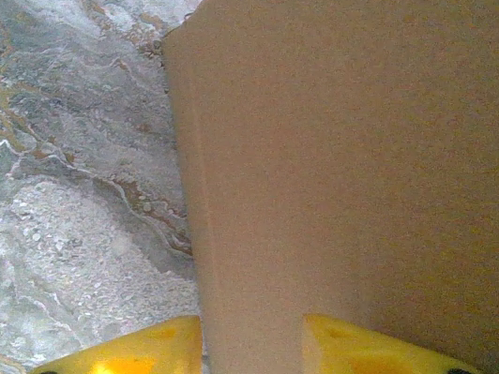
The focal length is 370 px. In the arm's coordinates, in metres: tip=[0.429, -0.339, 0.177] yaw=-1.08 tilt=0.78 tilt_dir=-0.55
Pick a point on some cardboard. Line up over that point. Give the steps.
Cardboard: at (355, 109)
Going straight down, the gripper lands at: (75, 242)
Offset right in the picture ≈ 0.014 m
Offset up in the picture ≈ 0.055 m
Picture right, in the arm's axes = (cos(yaw), sin(yaw)) = (cos(-1.08), sin(-1.08)) = (0.471, -0.882)
Picture up, in the arm's axes = (-sin(yaw), cos(yaw)) = (0.882, 0.471)
Move = offset right · picture right + offset up · picture up = 0.014 · (0.471, -0.882) + 0.055 · (0.882, 0.471) = (0.055, 0.014) m
Target = tip + move = (0.429, -0.339) + (0.055, 0.014) = (0.484, -0.325) m
Length of the move = √(0.055² + 0.014²) = 0.057 m
Already lined up (within 0.02 m)? 0.057 ≥ 0.02, so no
